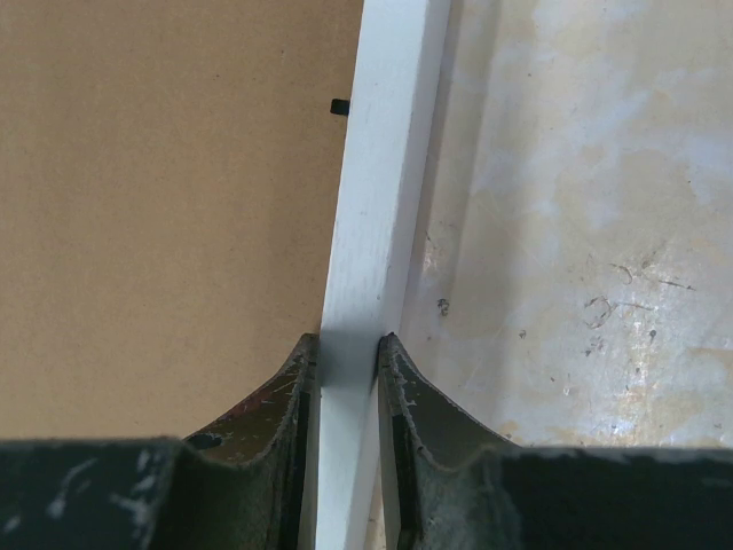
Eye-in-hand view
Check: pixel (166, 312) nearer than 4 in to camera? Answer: no
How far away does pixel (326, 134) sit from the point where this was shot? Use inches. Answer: Somewhere near 5.9 in.
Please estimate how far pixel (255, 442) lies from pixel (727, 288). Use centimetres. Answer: I get 13.1 cm.
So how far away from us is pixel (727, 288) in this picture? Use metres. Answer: The camera is 0.133 m from pixel (727, 288).
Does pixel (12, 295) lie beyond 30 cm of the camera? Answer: no
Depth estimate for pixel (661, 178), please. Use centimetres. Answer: The camera is 13.5 cm from pixel (661, 178).
